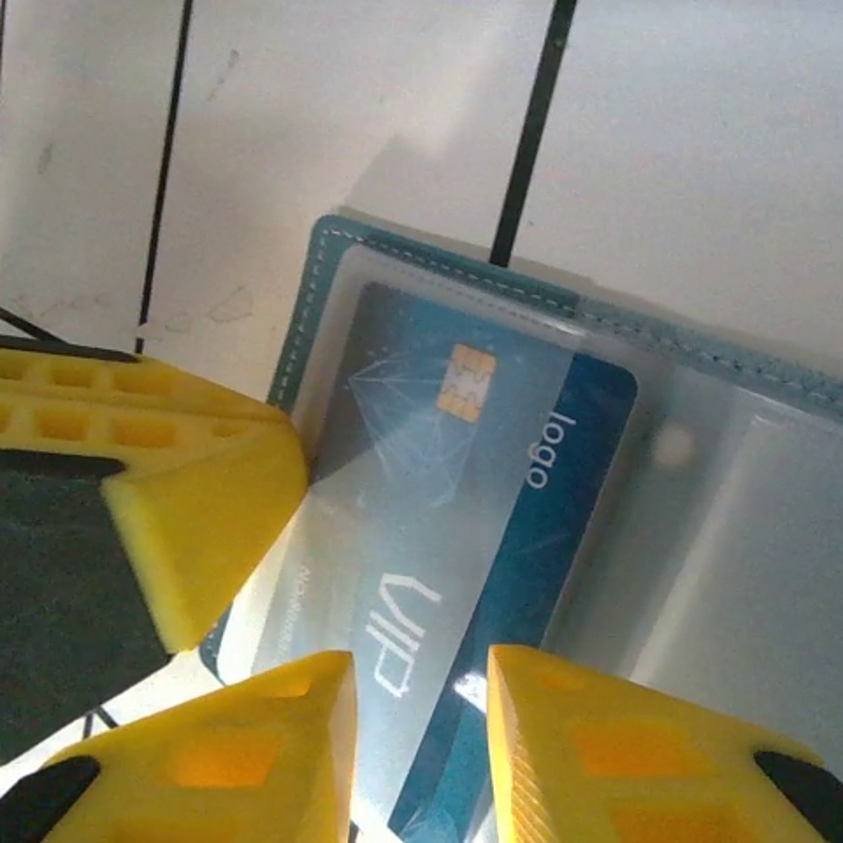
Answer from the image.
For the thin credit card, what's the left/right correction for the gripper?
0.3 inches to the right

how far do the fingers have to go forward to get to the thin credit card
(A) 1.2 inches
(B) 2.4 inches
A

What's the tool-frame vertical offset between the gripper's line and the thin credit card?
(A) 0.9 inches up
(B) 0.9 inches down
A

